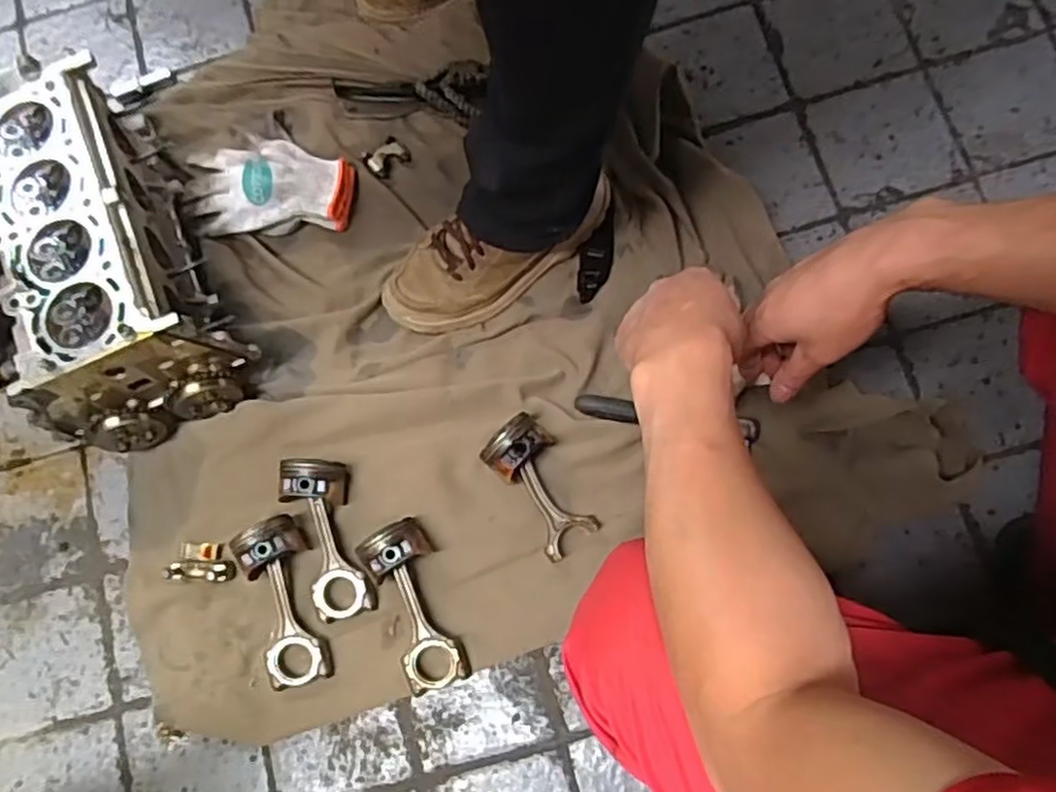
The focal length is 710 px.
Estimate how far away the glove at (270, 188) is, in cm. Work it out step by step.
Opposite edges: (185, 188), (357, 181)
Actual size ≈ 21.4 cm
Apparent size = sqrt((357 - 185)^2 + (188 - 181)^2) = 172 px
Distance from the camera = focal length * actual size / apparent size = 710 * 21.4 / 172 = 88.3 cm
